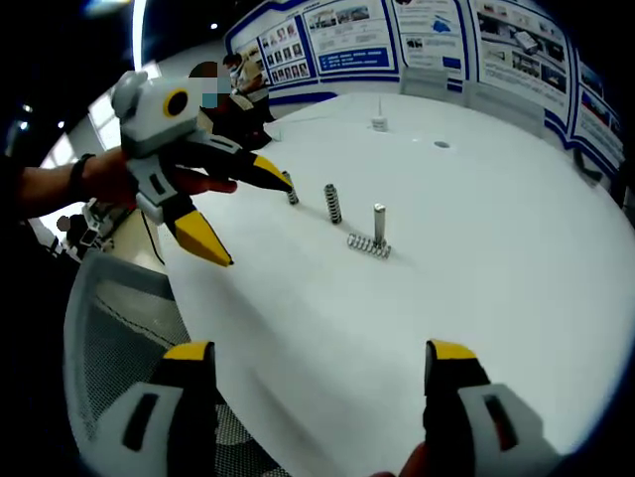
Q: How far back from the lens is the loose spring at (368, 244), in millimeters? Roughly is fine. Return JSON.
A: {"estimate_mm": 245}
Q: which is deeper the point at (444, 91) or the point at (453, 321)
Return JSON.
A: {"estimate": "point at (444, 91)"}
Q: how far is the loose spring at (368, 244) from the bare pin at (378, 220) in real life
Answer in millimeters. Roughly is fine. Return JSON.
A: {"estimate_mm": 44}
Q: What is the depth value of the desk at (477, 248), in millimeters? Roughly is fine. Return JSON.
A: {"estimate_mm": 206}
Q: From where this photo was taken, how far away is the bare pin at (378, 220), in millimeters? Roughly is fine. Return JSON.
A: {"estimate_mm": 210}
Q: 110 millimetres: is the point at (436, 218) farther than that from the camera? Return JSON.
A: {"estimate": true}
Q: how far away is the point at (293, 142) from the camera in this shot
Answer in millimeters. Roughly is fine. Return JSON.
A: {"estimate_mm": 525}
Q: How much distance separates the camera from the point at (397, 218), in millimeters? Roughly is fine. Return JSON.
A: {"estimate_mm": 266}
